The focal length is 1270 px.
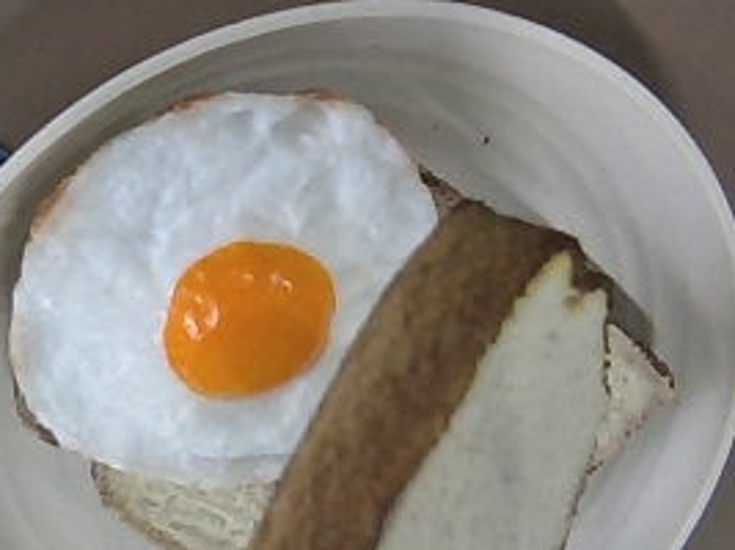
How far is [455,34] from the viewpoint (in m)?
0.252

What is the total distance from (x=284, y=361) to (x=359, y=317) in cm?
1.8

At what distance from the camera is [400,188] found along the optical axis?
260 mm

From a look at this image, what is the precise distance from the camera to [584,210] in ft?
0.974

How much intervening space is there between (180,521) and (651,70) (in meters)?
0.148

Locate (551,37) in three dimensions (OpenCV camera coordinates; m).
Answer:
(0.036, -0.047, 0.256)

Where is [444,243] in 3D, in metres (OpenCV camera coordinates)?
(0.011, -0.005, 0.186)

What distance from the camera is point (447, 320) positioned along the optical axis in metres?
0.175

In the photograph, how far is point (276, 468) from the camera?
0.282 metres

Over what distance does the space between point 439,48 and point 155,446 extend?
0.334 feet

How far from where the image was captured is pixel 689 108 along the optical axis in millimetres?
306

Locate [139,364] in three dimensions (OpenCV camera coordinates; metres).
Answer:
(-0.046, 0.018, 0.256)

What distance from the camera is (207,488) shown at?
0.934ft

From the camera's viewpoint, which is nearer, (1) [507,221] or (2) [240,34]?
(1) [507,221]

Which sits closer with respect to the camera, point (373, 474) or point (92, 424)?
point (373, 474)

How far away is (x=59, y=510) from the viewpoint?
29.1 centimetres

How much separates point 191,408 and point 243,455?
1.9 cm

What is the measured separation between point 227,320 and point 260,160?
0.108ft

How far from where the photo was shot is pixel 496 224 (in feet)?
0.613

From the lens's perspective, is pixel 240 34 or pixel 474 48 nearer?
pixel 240 34

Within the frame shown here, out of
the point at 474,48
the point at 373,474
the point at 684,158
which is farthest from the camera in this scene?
the point at 684,158

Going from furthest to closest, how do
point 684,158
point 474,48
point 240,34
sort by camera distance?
point 684,158 > point 474,48 > point 240,34

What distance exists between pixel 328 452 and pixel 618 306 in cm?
15.8
